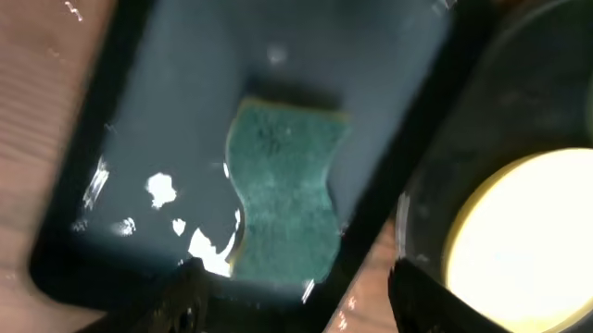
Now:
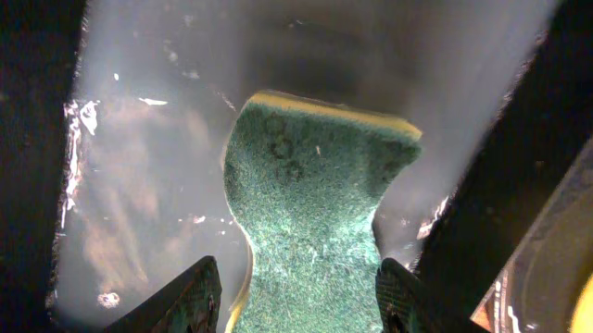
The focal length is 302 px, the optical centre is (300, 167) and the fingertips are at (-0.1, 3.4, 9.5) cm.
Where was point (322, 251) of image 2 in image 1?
[294, 198]
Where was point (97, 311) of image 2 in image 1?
[114, 234]
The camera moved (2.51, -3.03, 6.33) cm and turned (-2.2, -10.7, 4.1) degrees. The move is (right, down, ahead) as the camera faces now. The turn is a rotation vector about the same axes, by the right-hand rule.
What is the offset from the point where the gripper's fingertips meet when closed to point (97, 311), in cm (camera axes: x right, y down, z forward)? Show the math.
Same point in image 1: (114, 234)
Lens distortion: small
With the camera's turn undone = (114, 234) rotated by (2.2, 10.7, -4.1) degrees = (190, 227)
Parallax in x = 190 − 97 = 93 px
Pixels from centre = 190 − 300 = -110 px
Depth = (focal length × move right − pixels from centre × move ahead) ÷ parallax = (302 × 2.51 − (-110) × 6.33) ÷ 93 = (758.02 − (-696.3)) ÷ 93 = 1454.32 ÷ 93 = 15.6 cm
Right of the camera ≈ -10.7 cm
Down from the camera ≈ 7.5 cm
Offset = (right, down, depth) − fingertips = (-10.7, 7.5, 15.6) − (-0.1, 3.4, 9.5) = (-10.6, 4.1, 6.1) cm
Between the fingers? no
